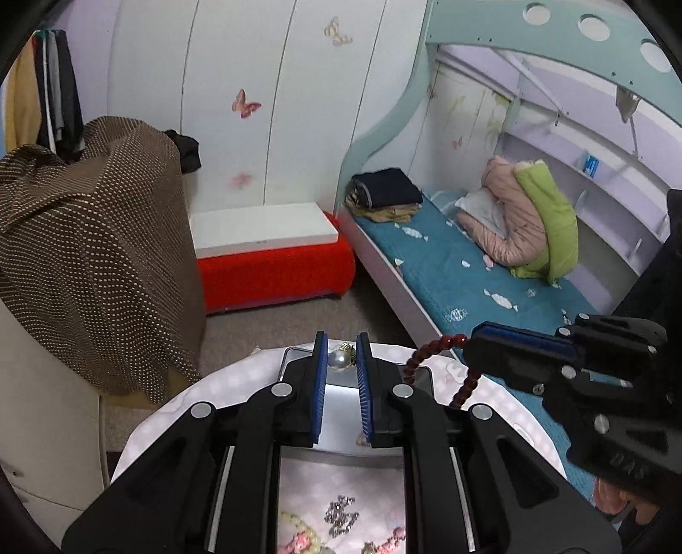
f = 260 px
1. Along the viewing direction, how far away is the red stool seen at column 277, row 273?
107.0 centimeters
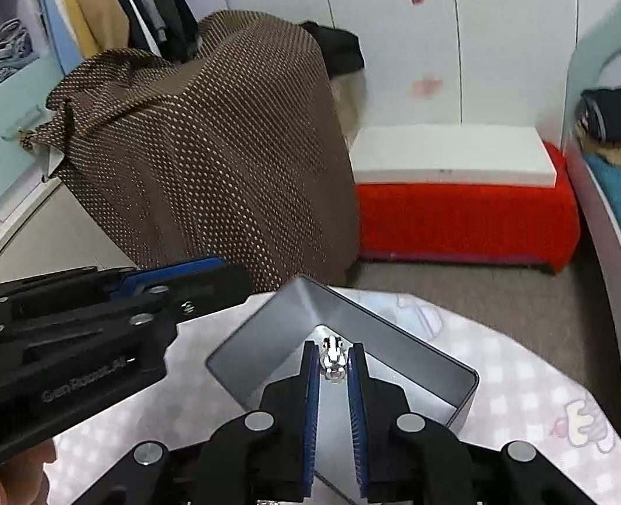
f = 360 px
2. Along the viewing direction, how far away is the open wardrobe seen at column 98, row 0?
66.7 centimeters
